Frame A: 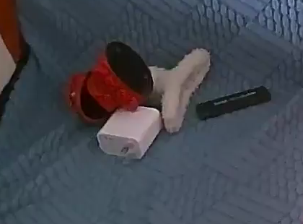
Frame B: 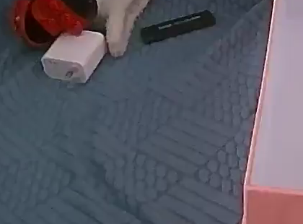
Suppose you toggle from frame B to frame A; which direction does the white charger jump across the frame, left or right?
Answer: Right.
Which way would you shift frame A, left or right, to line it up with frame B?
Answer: Left.
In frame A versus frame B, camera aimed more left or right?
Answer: Left.
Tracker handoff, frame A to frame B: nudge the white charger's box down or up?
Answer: Up.
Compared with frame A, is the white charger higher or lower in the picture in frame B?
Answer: Higher.
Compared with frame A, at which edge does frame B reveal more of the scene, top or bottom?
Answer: Bottom.
